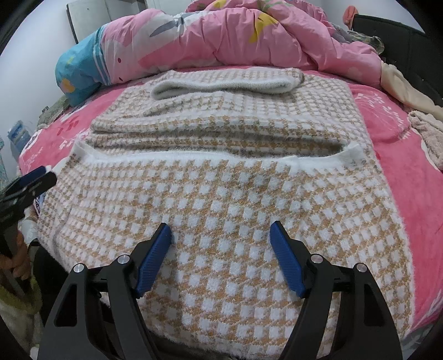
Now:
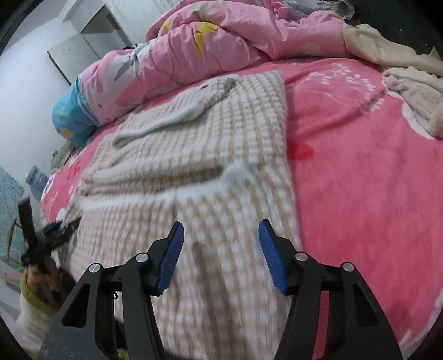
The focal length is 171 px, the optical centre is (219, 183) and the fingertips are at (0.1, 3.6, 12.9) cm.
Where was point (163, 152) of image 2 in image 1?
[253, 111]
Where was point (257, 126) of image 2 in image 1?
[352, 121]
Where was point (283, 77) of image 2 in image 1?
[349, 89]
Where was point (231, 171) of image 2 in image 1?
[353, 149]
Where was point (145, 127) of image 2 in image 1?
[213, 83]
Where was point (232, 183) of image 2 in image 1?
[349, 160]
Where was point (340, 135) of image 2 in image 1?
[391, 149]
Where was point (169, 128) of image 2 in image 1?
[246, 93]
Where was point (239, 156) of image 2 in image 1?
[352, 139]
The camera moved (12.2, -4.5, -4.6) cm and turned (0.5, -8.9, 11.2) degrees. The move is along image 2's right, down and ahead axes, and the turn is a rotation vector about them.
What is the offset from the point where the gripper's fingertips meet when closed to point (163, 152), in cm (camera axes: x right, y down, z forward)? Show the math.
Same point in image 1: (253, 111)
Lens distortion: small
Without the rotation = (253, 111) rotated by (-0.5, 8.9, -11.2) degrees = (266, 102)
Shift in x = 266 − 163 = 103 px
Pixels from centre = 266 − 219 = 47 px
Depth = (focal length × move right − pixels from centre × move ahead) / shift = (171 × 12.2 − 47 × (-4.6)) / 103 = (2086.2 − (-216.2)) / 103 = 2302.4 / 103 = 22.4 cm
Right of the camera ≈ -7.7 cm
Down from the camera ≈ -4.3 cm
Offset = (right, down, depth) − fingertips = (-7.7, -4.3, 22.4) − (0.1, 3.6, 12.9) = (-7.8, -7.9, 9.5) cm
If I closed now, would that point be between the fingertips? no
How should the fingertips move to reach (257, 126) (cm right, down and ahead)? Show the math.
Same point in image 1: (352, 121)
Lens distortion: too large to triangulate
Depth ≈ 17.0 cm
Right of the camera ≈ 4.1 cm
Down from the camera ≈ -6.0 cm
Offset = (right, down, depth) − fingertips = (4.1, -6.0, 17.0) − (0.1, 3.6, 12.9) = (4.0, -9.6, 4.1) cm
If I closed now, would that point be between the fingertips? no
